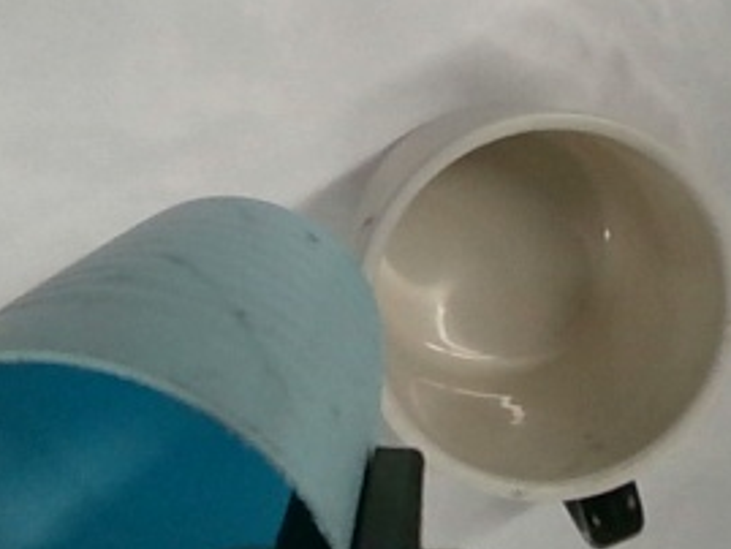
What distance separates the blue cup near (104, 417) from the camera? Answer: ~20.5cm
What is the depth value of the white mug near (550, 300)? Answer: ~32.5cm
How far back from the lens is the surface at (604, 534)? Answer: ~29.1cm
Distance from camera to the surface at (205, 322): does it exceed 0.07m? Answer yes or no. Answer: yes
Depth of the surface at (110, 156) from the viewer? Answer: ~31.3cm
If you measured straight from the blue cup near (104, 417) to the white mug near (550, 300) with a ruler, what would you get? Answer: ~16.1cm
